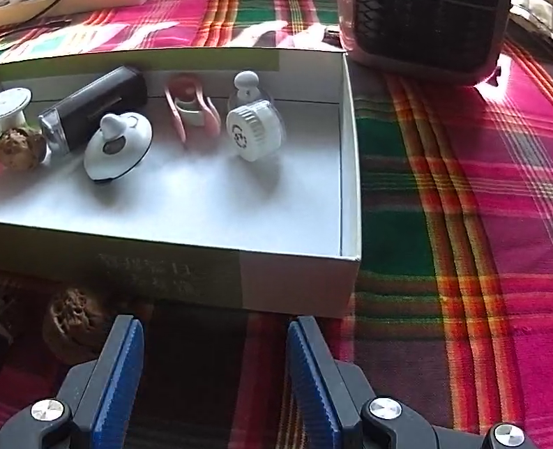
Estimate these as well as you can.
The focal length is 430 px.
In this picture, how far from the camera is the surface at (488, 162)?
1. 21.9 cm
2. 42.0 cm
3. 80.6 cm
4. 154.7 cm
1
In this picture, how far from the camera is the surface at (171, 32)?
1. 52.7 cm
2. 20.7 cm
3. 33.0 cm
3
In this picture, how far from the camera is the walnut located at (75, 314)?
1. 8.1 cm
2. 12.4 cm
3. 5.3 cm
2
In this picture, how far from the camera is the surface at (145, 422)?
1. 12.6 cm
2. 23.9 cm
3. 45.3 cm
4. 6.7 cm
1
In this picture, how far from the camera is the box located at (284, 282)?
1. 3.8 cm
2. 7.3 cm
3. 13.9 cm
3
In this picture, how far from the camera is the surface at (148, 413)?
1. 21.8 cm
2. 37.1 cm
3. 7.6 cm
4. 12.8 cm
4
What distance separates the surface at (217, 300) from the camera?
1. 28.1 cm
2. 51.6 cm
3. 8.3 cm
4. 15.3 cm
4
